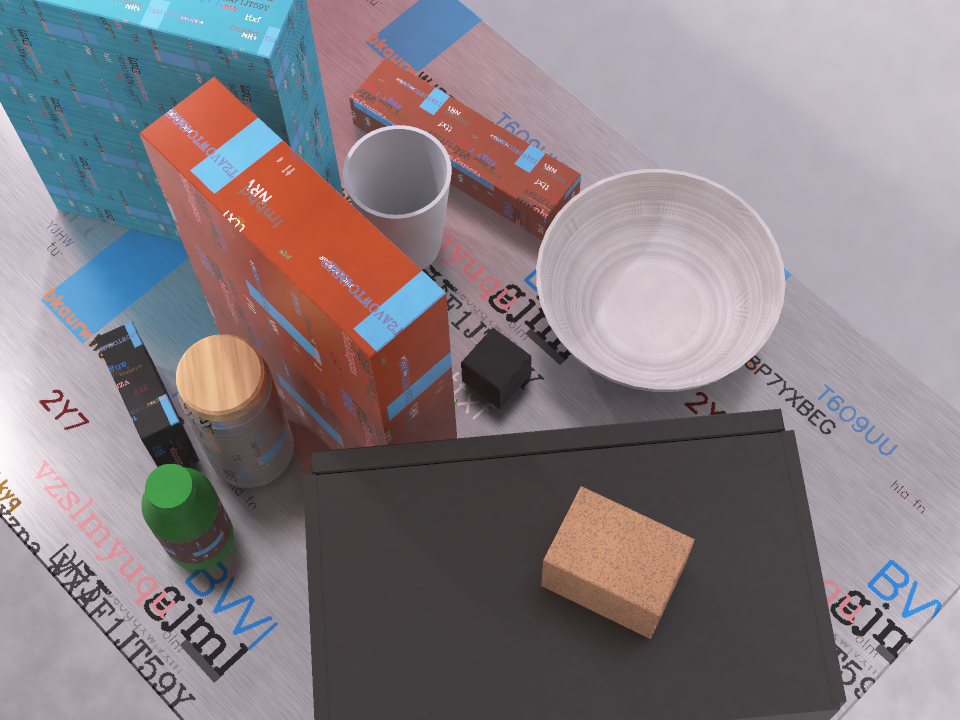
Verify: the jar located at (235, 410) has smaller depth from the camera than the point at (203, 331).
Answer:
Yes.
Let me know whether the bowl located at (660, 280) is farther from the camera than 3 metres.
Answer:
No.
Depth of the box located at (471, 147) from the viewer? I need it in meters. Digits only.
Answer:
1.133
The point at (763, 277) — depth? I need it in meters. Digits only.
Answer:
1.085
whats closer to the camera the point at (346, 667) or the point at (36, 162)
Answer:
point at (346, 667)
